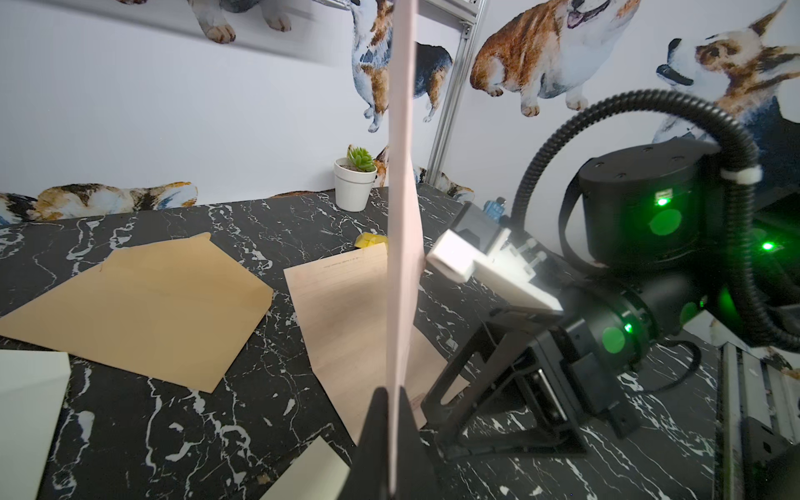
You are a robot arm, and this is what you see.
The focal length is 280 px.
left or right from the jaws to the envelope near (x=162, y=313): left
gripper approach offset of the envelope near (x=162, y=313): 0.176 m
